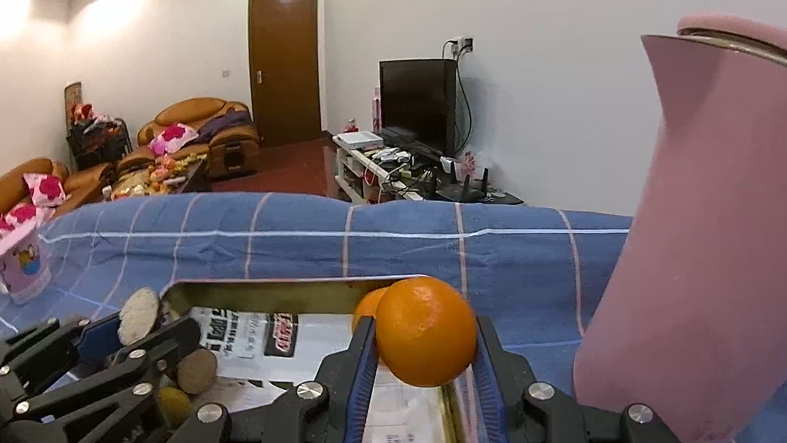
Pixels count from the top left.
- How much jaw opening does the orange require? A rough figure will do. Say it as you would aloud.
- Three centimetres
